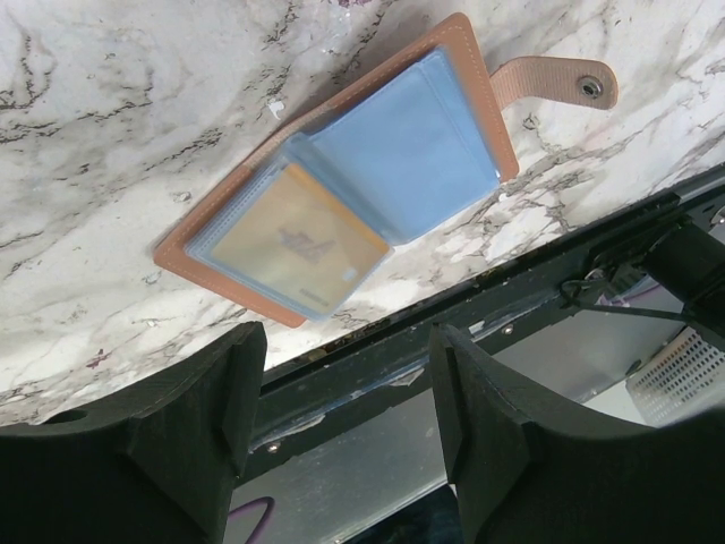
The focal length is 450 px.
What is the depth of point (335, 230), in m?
0.218
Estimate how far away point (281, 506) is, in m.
0.495
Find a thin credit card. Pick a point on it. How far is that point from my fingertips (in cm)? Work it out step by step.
Where the fingertips would meet: at (346, 333), depth ≈ 14.9 cm
Thin credit card: at (296, 246), depth ≈ 21.2 cm
Forward = object depth − fingertip depth = 21.2 − 14.9 = 6.3 cm
Right of the fingertips ≈ -2.7 cm
Down from the fingertips ≈ -3.4 cm
Total distance = √(forward² + right² + down²) = √(6.3² + (-2.7)² + (-3.4)²) = 7.7 cm
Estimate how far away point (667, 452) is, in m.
0.040
